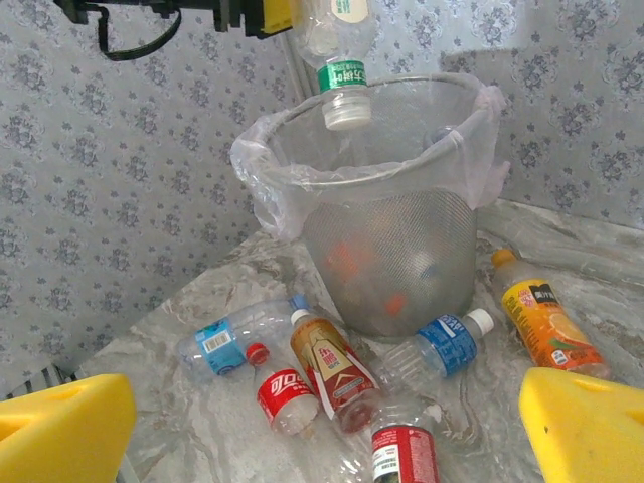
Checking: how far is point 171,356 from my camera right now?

Around 0.637 metres.

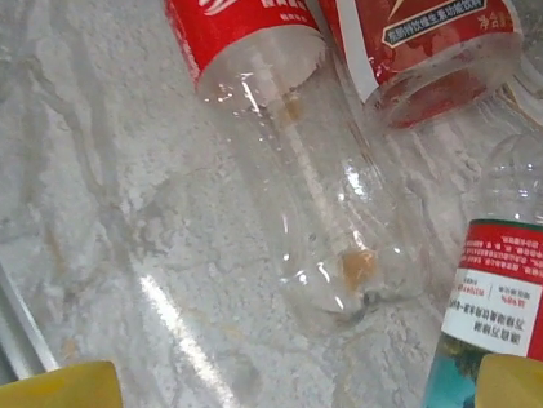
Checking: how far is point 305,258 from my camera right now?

Around 0.240 metres.

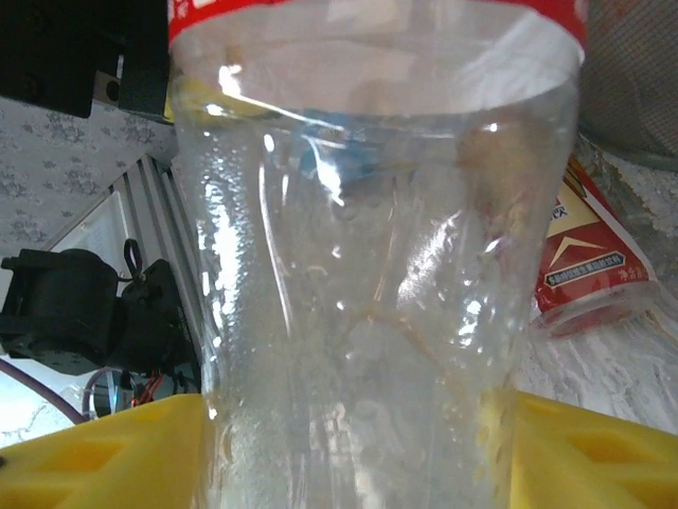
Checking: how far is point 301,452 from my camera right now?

Around 0.079 metres.

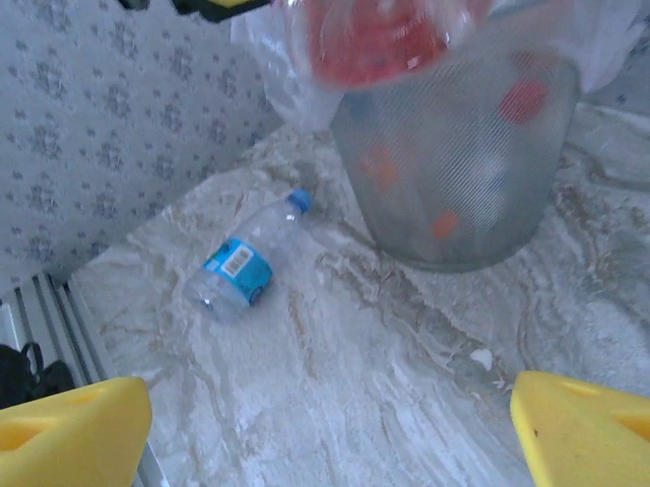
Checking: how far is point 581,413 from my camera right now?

Around 0.070 metres.

